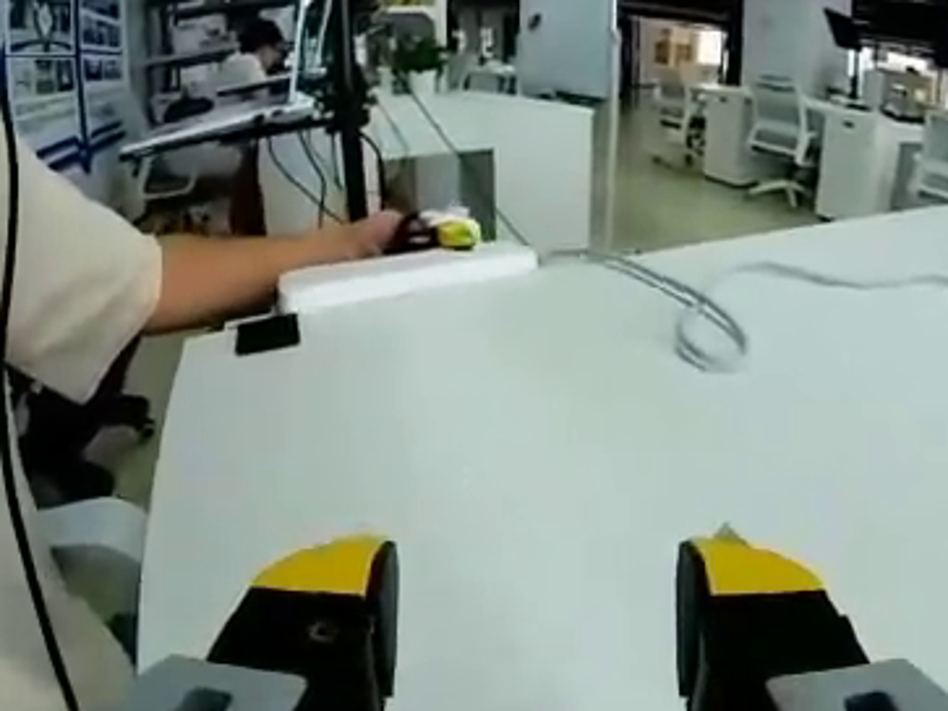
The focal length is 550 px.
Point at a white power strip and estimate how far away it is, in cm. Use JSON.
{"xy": [314, 288], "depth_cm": 41.5}
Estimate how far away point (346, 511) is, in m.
0.225
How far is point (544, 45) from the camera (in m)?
2.629
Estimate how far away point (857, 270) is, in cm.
49.6
